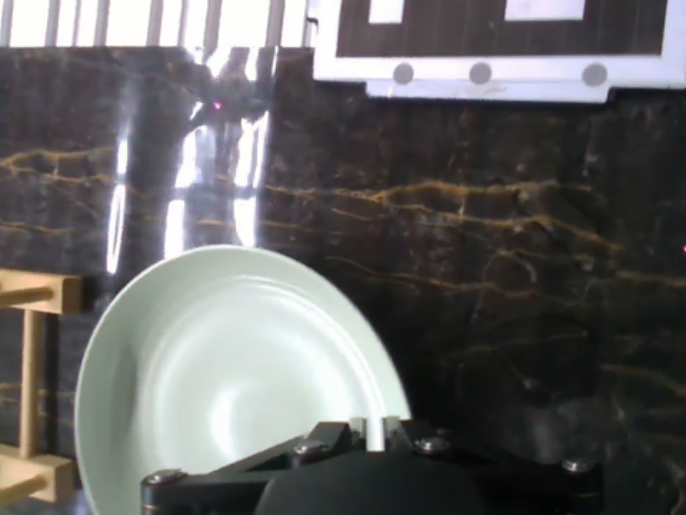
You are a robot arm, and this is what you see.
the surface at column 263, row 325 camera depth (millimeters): 341
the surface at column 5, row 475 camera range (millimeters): 407
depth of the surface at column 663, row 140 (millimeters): 263
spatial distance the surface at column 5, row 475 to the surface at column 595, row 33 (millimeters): 409
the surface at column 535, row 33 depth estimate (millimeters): 279
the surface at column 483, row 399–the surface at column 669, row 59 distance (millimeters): 167
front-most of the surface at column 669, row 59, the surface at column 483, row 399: surface at column 669, row 59
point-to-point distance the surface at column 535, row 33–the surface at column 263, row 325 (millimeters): 194
